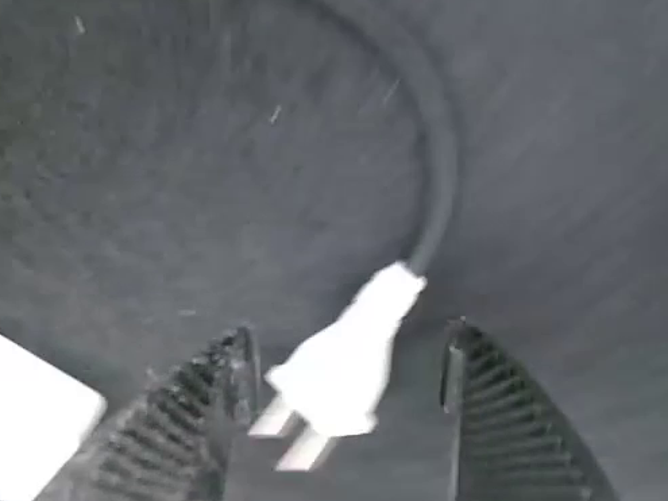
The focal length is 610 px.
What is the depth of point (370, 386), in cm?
14.1
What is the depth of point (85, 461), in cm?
8.9
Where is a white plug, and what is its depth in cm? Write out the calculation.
Pixel: (340, 374)
Endpoints: (314, 334), (377, 403)
Apparent size = √((377 - 314)² + (403 - 334)²) = 93 px
Physical size ≈ 2.2 cm
Depth = focal length · physical size / apparent size = 610 · 2.2 / 93 = 14.4 cm
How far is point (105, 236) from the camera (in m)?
0.140
